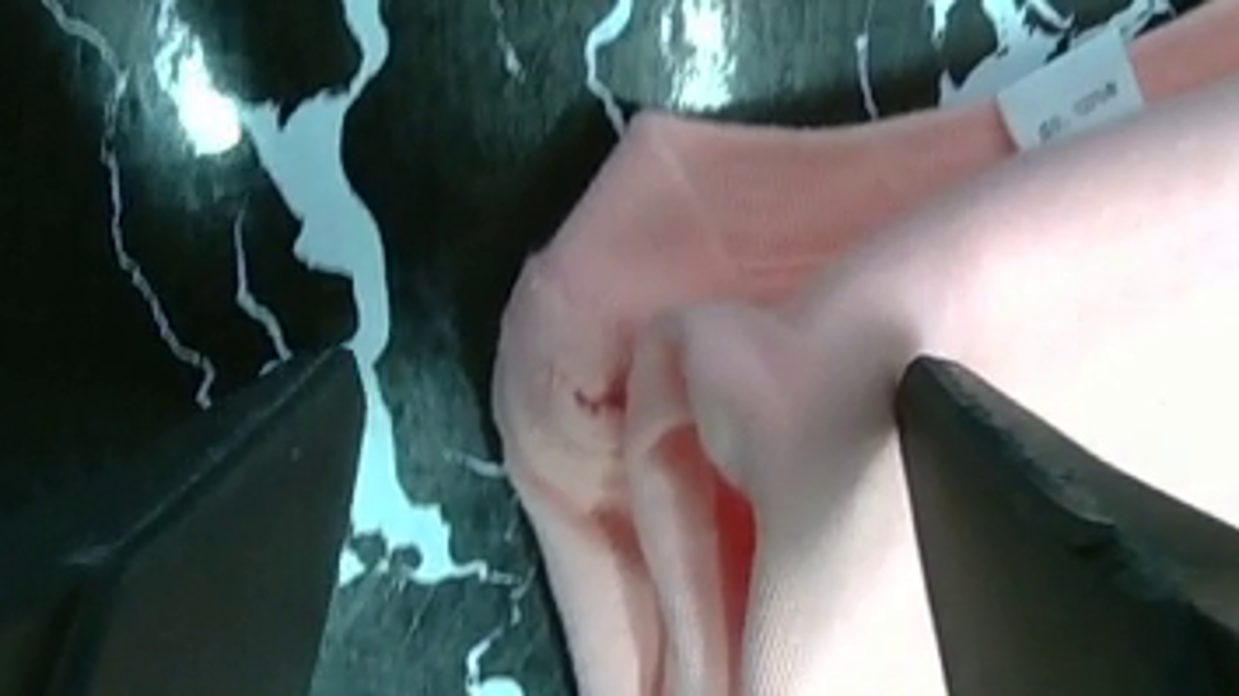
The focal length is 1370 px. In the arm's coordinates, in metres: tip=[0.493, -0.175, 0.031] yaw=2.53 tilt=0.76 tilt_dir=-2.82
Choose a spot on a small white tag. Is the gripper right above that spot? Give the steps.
Small white tag: at (1090, 89)
Where the gripper would land: (621, 399)
Gap right in the image ≈ 0.081 m
Gap up in the image ≈ 0.026 m
Image right, in the arm's axes = (cos(yaw), sin(yaw)) = (cos(2.53), sin(2.53)) = (-0.819, 0.574)
Image up, in the arm's axes = (-sin(yaw), cos(yaw)) = (-0.574, -0.819)
Move = gap right * image right + gap up * image up = 0.081 * (-0.819, 0.574) + 0.026 * (-0.574, -0.819) = (-0.081, 0.025) m
New position = tip + move = (0.493, -0.175) + (-0.081, 0.025) = (0.412, -0.150) m
Distance to move = sqrt((-0.081)^2 + 0.025^2) = 0.085 m
Lined up (within 0.02 m)? 0.085 >= 0.02, so no
